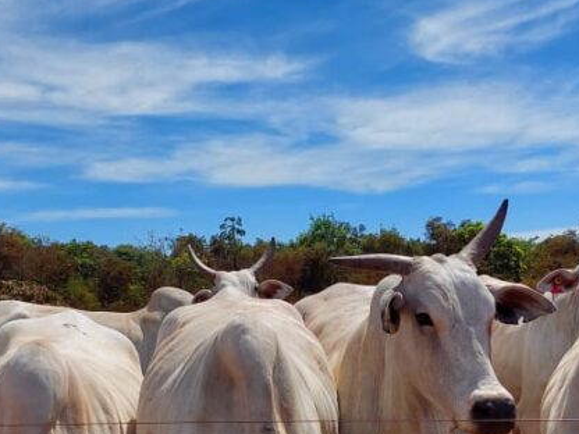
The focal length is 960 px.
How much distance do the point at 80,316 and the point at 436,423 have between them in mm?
3264

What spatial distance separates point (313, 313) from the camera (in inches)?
270

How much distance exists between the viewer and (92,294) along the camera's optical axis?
26579 mm

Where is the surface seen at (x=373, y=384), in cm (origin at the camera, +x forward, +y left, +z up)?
(452, -40, -80)

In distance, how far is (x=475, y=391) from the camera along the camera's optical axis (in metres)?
3.72

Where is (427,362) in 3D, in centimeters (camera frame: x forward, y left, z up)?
(396, -57, -60)

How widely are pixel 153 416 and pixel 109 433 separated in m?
0.27

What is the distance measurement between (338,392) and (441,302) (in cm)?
103

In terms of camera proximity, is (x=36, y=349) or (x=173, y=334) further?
(x=173, y=334)

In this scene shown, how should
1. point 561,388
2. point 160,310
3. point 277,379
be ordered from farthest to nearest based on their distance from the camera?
point 160,310
point 561,388
point 277,379

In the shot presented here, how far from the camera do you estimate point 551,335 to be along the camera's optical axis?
7860 mm

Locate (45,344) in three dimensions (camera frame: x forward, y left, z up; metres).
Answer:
(4.58, 1.19, -0.62)

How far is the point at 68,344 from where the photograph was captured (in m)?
5.02

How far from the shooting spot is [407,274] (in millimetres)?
4175

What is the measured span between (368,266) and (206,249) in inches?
847

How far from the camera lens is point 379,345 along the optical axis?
453cm

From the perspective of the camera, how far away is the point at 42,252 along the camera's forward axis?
29.9 meters

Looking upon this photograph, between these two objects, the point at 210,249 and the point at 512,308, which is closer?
the point at 512,308

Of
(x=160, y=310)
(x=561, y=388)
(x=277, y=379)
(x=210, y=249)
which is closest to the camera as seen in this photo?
(x=277, y=379)

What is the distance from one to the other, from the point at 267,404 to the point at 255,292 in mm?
3659

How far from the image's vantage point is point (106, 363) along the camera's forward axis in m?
5.08

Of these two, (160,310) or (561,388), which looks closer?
(561,388)

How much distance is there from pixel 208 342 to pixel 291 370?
0.42 meters
